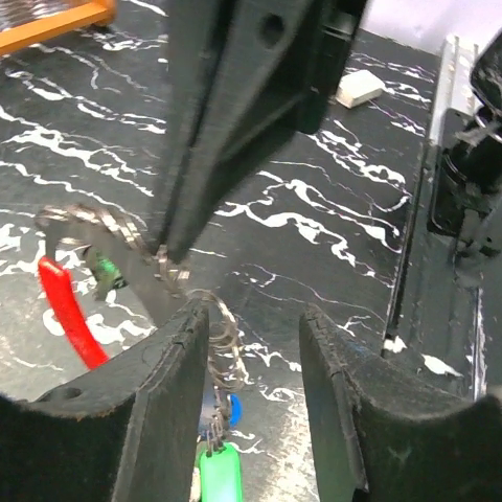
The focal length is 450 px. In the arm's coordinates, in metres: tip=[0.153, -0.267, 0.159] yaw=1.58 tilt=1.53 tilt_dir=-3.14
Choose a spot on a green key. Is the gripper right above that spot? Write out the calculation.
Green key: pixel (220, 464)
Where the gripper would land: (198, 434)
Error right in the picture ~ 0.012 m
Error up in the picture ~ -0.018 m
Picture right, in the arm's axes = (cos(yaw), sin(yaw)) = (cos(1.58), sin(1.58)) = (-0.009, 1.000)
Picture up, in the arm's axes = (-sin(yaw), cos(yaw)) = (-1.000, -0.009)
Move = error right * picture right + error up * picture up = 0.012 * (-0.009, 1.000) + (-0.018) * (-1.000, -0.009) = (0.018, 0.012) m
Goal = tip + move = (0.153, -0.267) + (0.018, 0.012) = (0.171, -0.255) m
Distance to move = sqrt(0.018**2 + 0.012**2) = 0.022 m
Lined up (within 0.02 m)? 0.022 >= 0.02, so no
